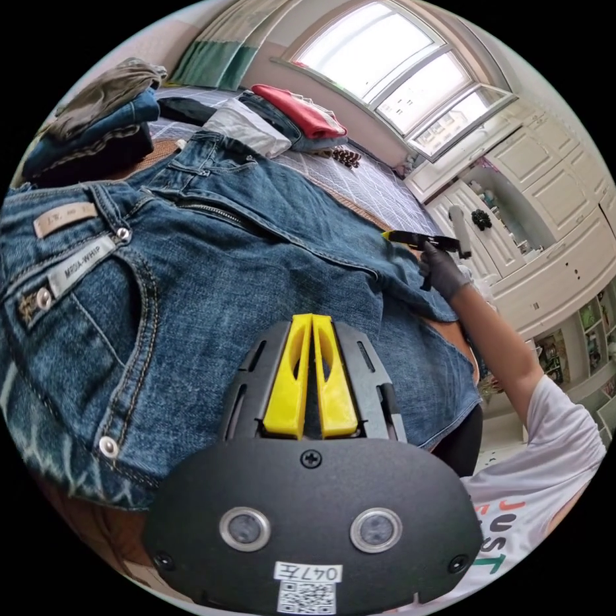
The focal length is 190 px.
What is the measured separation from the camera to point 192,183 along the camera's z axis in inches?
11.19

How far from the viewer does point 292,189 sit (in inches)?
18.31

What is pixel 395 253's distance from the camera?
76.9 centimetres

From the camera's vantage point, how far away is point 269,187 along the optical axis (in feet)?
1.403

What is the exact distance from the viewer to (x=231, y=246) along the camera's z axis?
0.887 feet

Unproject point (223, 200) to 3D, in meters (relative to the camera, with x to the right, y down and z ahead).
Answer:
(-0.160, -0.204, 0.299)

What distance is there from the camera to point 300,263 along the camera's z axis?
0.329 m

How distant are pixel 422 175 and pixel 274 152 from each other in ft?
10.789

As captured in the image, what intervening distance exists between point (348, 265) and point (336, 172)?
0.914 meters

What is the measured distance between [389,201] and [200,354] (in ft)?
5.952

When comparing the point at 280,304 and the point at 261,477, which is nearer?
the point at 261,477

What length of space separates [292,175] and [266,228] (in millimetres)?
308

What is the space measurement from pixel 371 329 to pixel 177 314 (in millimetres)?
312

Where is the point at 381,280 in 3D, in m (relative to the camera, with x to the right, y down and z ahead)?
(0.184, -0.069, 0.440)

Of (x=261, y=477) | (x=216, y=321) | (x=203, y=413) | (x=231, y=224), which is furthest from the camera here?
(x=231, y=224)

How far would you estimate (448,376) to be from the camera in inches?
22.95

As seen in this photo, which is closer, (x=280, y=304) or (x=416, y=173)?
(x=280, y=304)

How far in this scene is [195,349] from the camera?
17.2 cm

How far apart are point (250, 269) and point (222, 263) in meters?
0.043

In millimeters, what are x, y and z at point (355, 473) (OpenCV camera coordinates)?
(14, 49, 40)

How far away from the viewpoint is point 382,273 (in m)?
0.433

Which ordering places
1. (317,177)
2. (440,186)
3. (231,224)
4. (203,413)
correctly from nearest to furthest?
(203,413) → (231,224) → (317,177) → (440,186)

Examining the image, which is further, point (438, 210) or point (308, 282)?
point (438, 210)
